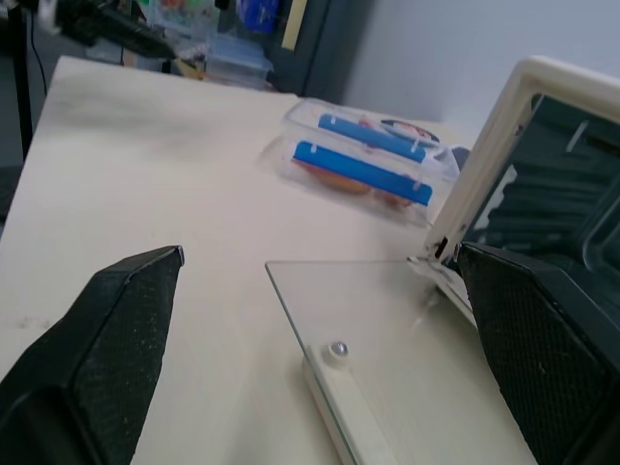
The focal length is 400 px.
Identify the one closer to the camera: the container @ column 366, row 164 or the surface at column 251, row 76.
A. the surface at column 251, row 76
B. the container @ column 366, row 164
B. the container @ column 366, row 164
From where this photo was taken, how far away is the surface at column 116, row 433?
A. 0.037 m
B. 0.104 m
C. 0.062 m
C. 0.062 m
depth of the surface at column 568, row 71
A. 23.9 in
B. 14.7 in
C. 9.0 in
C. 9.0 in
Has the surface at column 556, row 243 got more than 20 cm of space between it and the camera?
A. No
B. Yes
B. Yes
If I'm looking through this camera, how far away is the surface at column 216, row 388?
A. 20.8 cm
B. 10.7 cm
A. 20.8 cm
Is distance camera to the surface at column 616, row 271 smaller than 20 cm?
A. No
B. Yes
A. No
